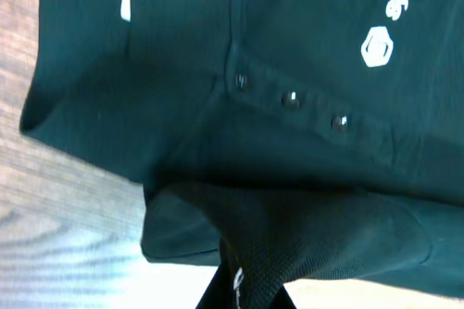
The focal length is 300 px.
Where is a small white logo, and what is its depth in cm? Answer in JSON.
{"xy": [378, 45], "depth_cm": 20.2}
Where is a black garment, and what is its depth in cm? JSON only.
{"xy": [371, 158], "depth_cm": 22.1}
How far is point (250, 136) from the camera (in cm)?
20.1
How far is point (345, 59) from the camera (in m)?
0.199
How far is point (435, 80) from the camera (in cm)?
21.7
